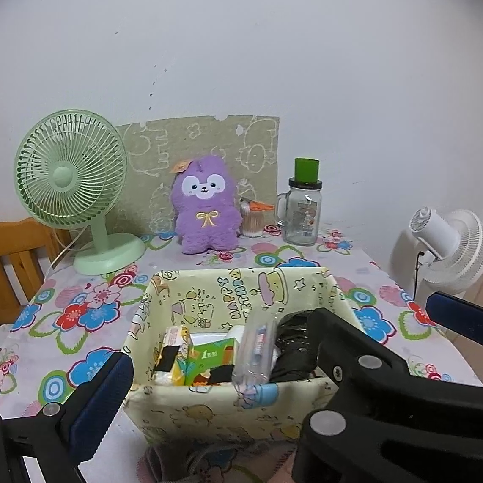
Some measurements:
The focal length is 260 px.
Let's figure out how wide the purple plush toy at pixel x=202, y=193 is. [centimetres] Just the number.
13
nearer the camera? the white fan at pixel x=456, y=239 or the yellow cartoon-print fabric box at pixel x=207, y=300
yellow cartoon-print fabric box
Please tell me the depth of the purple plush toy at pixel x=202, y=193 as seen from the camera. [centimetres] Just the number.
51
